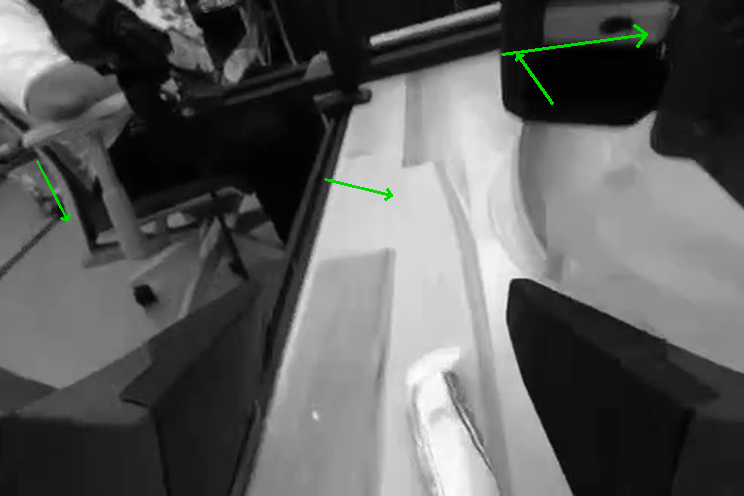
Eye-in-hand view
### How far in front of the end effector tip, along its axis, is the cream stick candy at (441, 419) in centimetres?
4 cm.

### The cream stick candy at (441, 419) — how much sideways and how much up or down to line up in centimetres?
2 cm to the right; 7 cm down.

